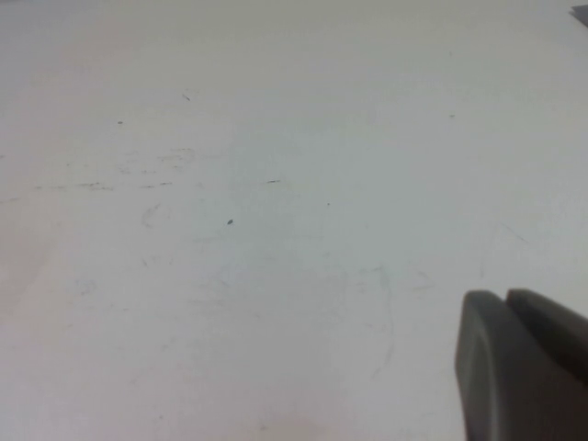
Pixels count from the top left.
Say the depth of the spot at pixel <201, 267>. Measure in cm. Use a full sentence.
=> Along the camera's viewing axis, the spot at pixel <201, 267> is 34.3 centimeters out.
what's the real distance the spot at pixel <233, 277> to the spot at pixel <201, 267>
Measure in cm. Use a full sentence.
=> A string stretched from the spot at pixel <233, 277> to the spot at pixel <201, 267> would measure 2.3 centimeters.
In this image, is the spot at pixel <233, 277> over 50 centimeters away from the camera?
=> no
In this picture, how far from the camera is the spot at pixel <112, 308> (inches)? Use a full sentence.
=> The spot at pixel <112, 308> has a depth from the camera of 12.8 inches.
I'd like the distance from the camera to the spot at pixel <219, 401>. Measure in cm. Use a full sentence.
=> In this image, the depth of the spot at pixel <219, 401> is roughly 27.3 centimeters.
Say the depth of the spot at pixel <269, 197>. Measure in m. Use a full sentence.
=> The estimated depth of the spot at pixel <269, 197> from the camera is 0.387 meters.
